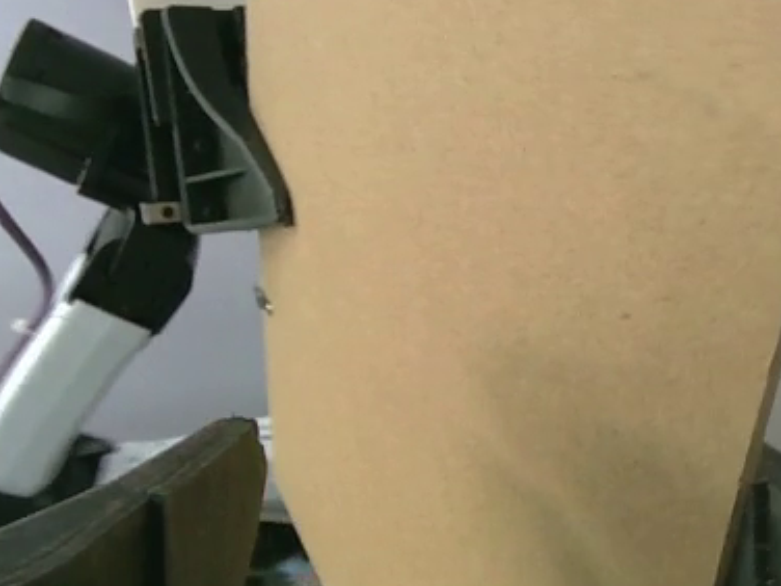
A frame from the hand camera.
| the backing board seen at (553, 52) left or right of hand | right |
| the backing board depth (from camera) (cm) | 15 |
